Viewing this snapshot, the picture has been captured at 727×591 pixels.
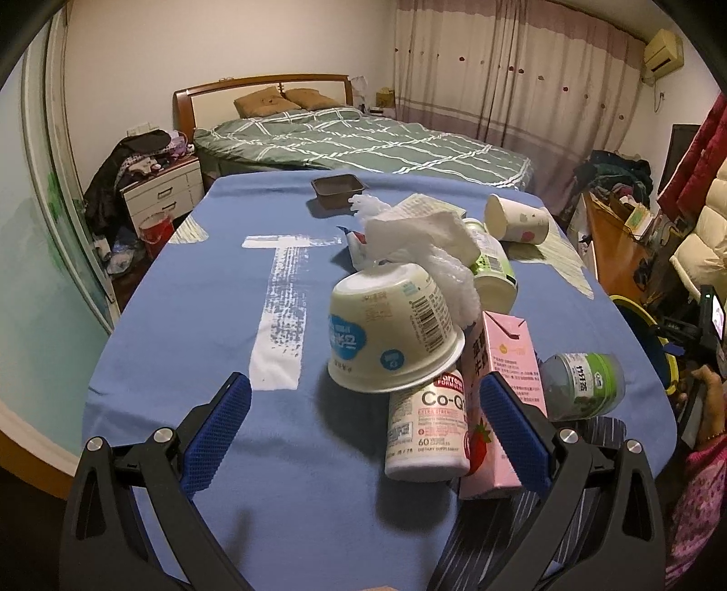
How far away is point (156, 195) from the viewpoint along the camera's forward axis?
1349mm

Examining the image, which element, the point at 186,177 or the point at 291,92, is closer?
the point at 186,177

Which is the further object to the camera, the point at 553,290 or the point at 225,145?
the point at 225,145

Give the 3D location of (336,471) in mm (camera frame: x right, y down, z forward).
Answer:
(-14, 104, 147)

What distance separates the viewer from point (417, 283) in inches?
6.01

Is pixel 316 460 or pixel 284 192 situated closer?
pixel 316 460

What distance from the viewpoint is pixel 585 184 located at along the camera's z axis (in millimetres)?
1577

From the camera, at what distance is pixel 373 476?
0.146m

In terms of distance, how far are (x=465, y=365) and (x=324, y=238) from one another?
8.48 inches

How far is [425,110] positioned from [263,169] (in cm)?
248.4

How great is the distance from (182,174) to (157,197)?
22.4 cm

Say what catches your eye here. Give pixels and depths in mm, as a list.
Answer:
- upturned cup (390,337): 145 mm
- desk (191,345): 203 mm

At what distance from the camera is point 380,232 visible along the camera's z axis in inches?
7.41

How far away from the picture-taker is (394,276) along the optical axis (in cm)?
16.2

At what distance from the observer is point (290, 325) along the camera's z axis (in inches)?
8.96

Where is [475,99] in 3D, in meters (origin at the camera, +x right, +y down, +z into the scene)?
(1.250, -2.169, 2.257)

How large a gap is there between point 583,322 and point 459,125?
3144 mm

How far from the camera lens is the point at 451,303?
0.565 feet
